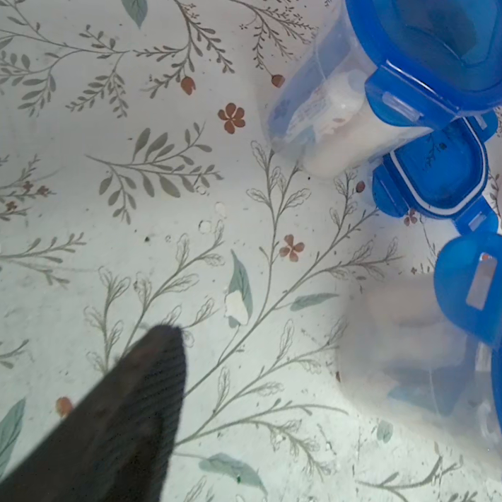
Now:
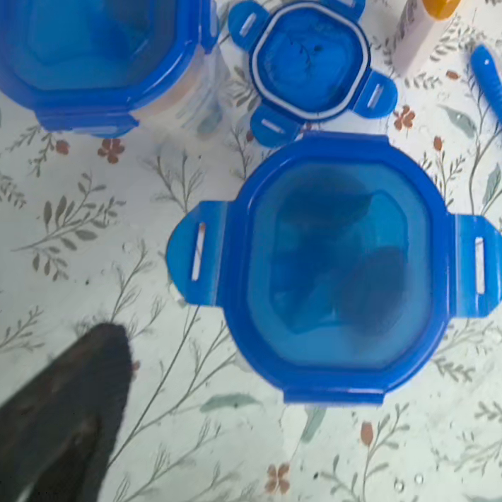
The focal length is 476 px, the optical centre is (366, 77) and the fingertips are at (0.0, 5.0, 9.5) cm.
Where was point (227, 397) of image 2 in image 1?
[232, 464]
